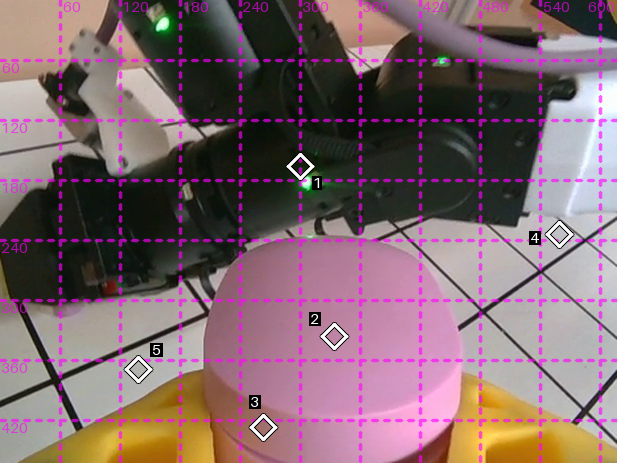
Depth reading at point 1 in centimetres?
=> 22.0
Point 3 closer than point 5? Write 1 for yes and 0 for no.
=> 1
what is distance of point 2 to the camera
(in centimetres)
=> 7.5
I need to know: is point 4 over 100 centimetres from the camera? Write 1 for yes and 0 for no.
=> 0
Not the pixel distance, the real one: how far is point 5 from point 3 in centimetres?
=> 26.8
